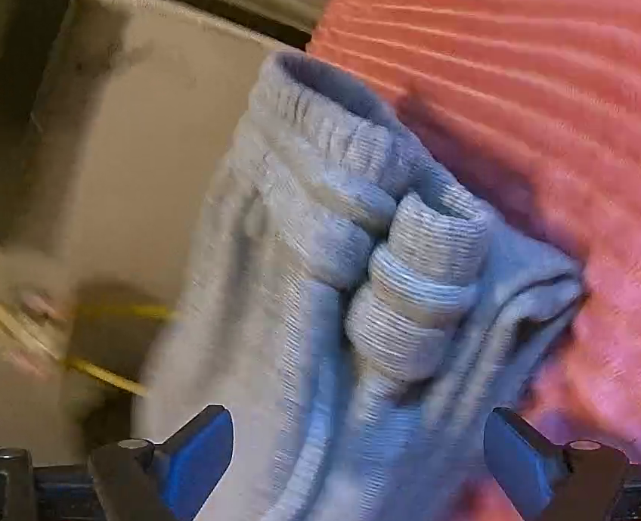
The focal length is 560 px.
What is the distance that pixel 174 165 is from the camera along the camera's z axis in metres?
2.029

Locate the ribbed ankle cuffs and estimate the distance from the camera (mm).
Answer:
[415, 293], 140 mm

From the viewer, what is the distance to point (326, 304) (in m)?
0.161

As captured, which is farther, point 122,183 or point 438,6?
point 122,183

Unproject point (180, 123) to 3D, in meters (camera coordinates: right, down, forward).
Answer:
(-0.510, -0.496, 1.957)

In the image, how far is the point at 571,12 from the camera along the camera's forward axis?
18.6 centimetres

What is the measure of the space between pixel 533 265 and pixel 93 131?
6.644 feet

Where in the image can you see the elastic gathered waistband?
(325,120)

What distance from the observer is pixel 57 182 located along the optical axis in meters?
1.962

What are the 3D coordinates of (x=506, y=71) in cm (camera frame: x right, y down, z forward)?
(7.6, -8.0, 21.6)

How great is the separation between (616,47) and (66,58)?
197.2 centimetres

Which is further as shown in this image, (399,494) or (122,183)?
(122,183)

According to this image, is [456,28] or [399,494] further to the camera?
[456,28]

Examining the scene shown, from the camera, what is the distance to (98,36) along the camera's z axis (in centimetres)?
173.2

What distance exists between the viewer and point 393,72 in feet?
1.068

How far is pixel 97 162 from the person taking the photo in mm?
1964

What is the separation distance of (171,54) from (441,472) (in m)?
1.926

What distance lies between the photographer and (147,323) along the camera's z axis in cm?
230.3

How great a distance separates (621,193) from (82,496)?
0.153 meters
